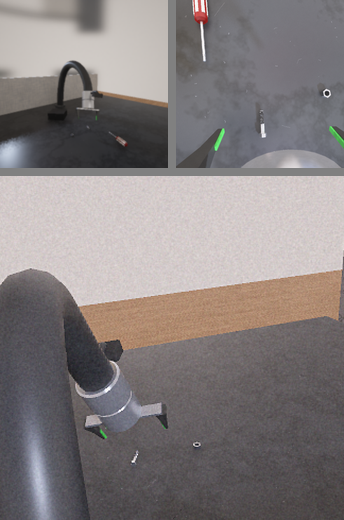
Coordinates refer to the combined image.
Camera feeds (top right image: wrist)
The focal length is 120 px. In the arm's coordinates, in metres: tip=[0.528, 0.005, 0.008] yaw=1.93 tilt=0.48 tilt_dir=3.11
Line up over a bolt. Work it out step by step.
Bolt: at (262, 125)
Going straight down, the gripper lands at: (264, 121)
Gap right in the picture ~ -0.006 m
Gap up in the picture ~ -0.005 m
Picture right, in the arm's axes = (cos(yaw), sin(yaw)) = (cos(1.93), sin(1.93)) = (-0.352, 0.936)
Picture up, in the arm's axes = (-sin(yaw), cos(yaw)) = (-0.936, -0.352)
Move = gap right * picture right + gap up * picture up = -0.006 * (-0.352, 0.936) + (-0.005) * (-0.936, -0.352) = (0.007, -0.004) m
Target = tip + move = (0.528, 0.005) + (0.007, -0.004) = (0.535, 0.001) m
Length of the move = sqrt(0.007**2 + (-0.004)**2) = 0.008 m
Lined up to begin with (within 0.02 m)? 0.008 < 0.02, so yes
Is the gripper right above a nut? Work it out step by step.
Nut: at (327, 92)
Going straight down, the gripper lands at: (264, 121)
Gap right in the picture ~ 0.107 m
Gap up in the picture ~ 0.041 m
Picture right, in the arm's axes = (cos(yaw), sin(yaw)) = (cos(1.93), sin(1.93)) = (-0.352, 0.936)
Picture up, in the arm's axes = (-sin(yaw), cos(yaw)) = (-0.936, -0.352)
Move = gap right * picture right + gap up * picture up = 0.107 * (-0.352, 0.936) + 0.041 * (-0.936, -0.352) = (-0.076, 0.086) m
Target = tip + move = (0.528, 0.005) + (-0.076, 0.086) = (0.452, 0.091) m
Length of the move = sqrt((-0.076)**2 + 0.086**2) = 0.115 m
Lined up (within 0.02 m)? 0.115 >= 0.02, so no
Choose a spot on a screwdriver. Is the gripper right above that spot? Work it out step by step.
Screwdriver: at (200, 13)
Going straight down, the gripper lands at: (264, 121)
Gap right in the picture ~ -0.091 m
Gap up in the picture ~ 0.153 m
Picture right, in the arm's axes = (cos(yaw), sin(yaw)) = (cos(1.93), sin(1.93)) = (-0.352, 0.936)
Picture up, in the arm's axes = (-sin(yaw), cos(yaw)) = (-0.936, -0.352)
Move = gap right * picture right + gap up * picture up = -0.091 * (-0.352, 0.936) + 0.153 * (-0.936, -0.352) = (-0.111, -0.139) m
Target = tip + move = (0.528, 0.005) + (-0.111, -0.139) = (0.417, -0.134) m
Length of the move = sqrt((-0.111)**2 + (-0.139)**2) = 0.178 m
Lined up (within 0.02 m)? 0.178 >= 0.02, so no
